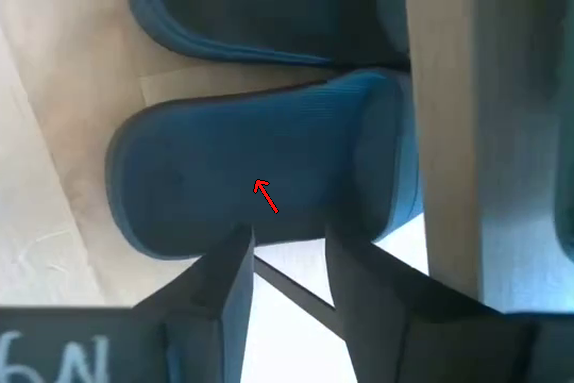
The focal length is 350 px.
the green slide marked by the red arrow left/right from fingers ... 1.1 cm to the left
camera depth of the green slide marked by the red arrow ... 17.7 cm
